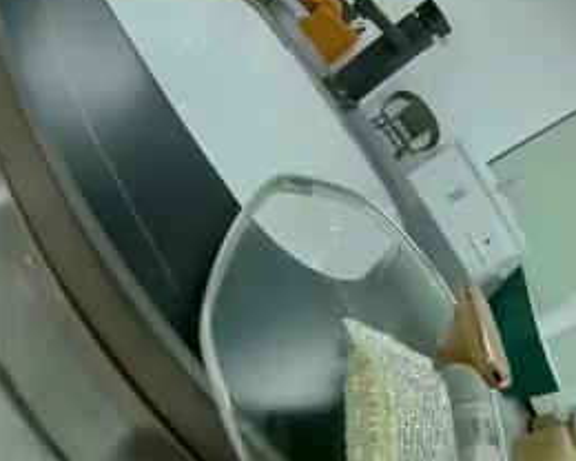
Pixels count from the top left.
**Which one is farther, camera-wise: the spot at (216, 185) or the spot at (499, 136)?**
the spot at (499, 136)

**What's the camera's distance to the spot at (574, 233) in feet?**
8.0 ft

**Quick one: depth of the spot at (461, 169) in feet?**
7.8 ft

**How far away does the spot at (539, 216) sit from the point where this was shot in feet?**
8.5 ft

